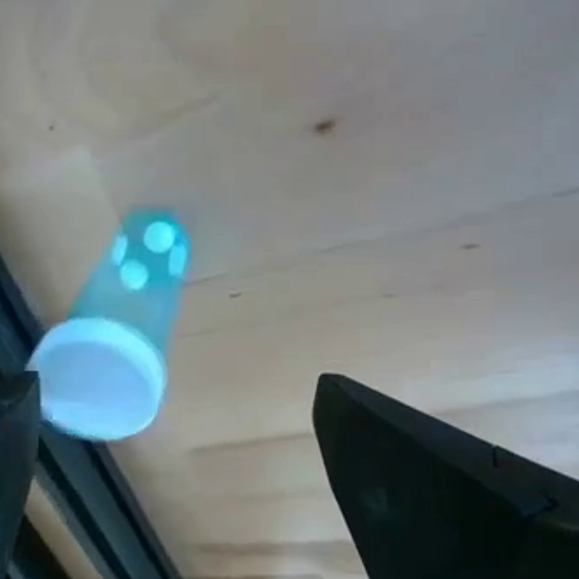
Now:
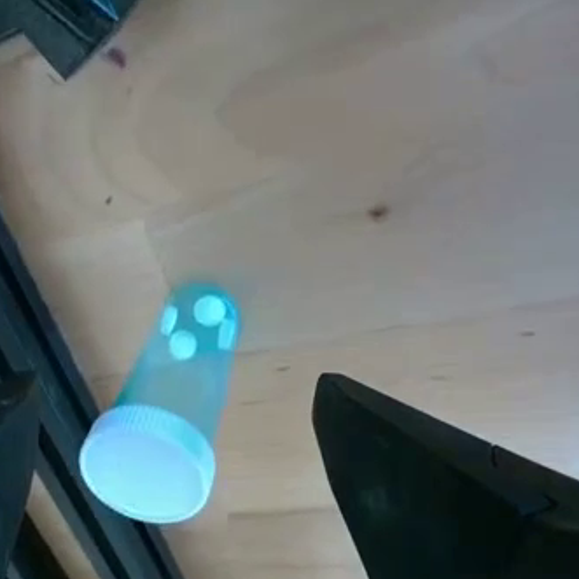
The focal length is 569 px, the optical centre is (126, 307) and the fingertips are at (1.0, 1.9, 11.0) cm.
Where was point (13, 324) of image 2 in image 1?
out of view
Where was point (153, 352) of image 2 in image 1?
[104, 284]
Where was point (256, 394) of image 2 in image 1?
[209, 322]
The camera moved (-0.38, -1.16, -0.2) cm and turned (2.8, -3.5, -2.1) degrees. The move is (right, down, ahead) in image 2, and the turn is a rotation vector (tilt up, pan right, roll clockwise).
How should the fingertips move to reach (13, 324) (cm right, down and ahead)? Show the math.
Match in image 1: out of view, so can't triangulate
Depth by eye: about 16.1 cm
Right of the camera = (x - centre x) * depth / focal length = (13 - 126) * 16.1 / 569 = -3.2 cm
Down from the camera = (y - centre y) * depth / focal length = (324 - 307) * 16.1 / 569 = 0.5 cm
Offset = (right, down, depth) - fingertips = (-3.2, 0.5, 16.1) - (1.0, 1.9, 11.0) = (-4.2, -1.4, 5.1) cm
Would the fingertips close on that exact spot? no
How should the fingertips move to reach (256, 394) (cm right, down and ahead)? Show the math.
Match in image 1: (209, 322)
Lens distortion: small
Corrected for the turn = (209, 322) rotated by (-2.8, 3.5, 2.1) degrees = (244, 354)
Parallax in y = 354 - 394 = -40 px
Pixels from centre = 354 - 307 = 47 px
Depth = (focal length * move down - pixels from centre * move ahead) / parallax = (569 * (-1.16) - 47 * (-0.2)) / (-40) = (-660.04 - (-9.4)) / (-40) = -650.64 / (-40) = 16.3 cm
Right of the camera = (x - centre x) * depth / focal length = (256 - 126) * 16.3 / 569 = 3.7 cm
Down from the camera = (y - centre y) * depth / focal length = (394 - 307) * 16.3 / 569 = 2.5 cm
Offset = (right, down, depth) - fingertips = (3.7, 2.5, 16.3) - (1.0, 1.9, 11.0) = (2.7, 0.6, 5.3) cm
Would the fingertips close on that exact spot? no
